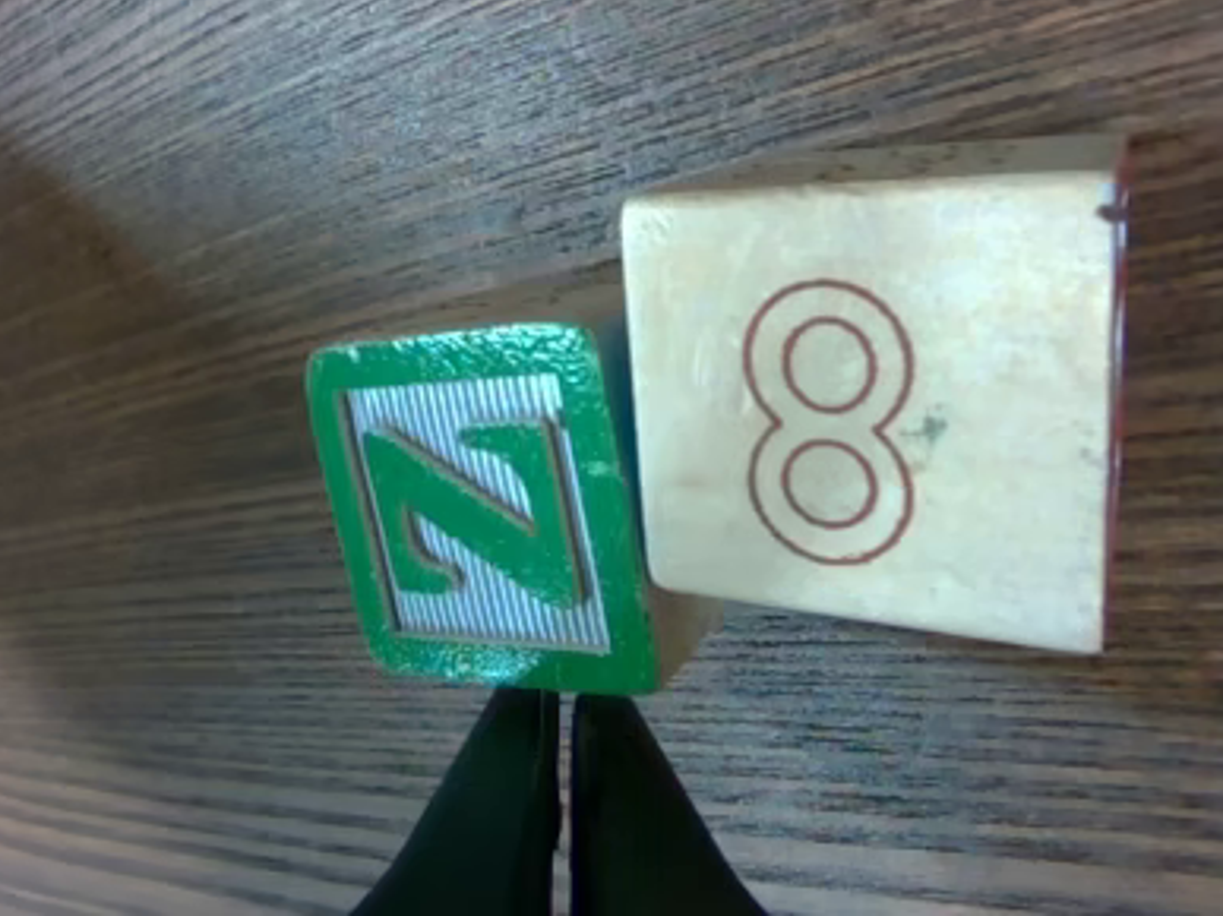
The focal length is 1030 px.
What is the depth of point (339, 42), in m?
0.115
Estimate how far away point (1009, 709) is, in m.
0.094
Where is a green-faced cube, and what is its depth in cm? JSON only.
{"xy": [469, 424], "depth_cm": 7.7}
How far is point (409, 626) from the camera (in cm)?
8.7
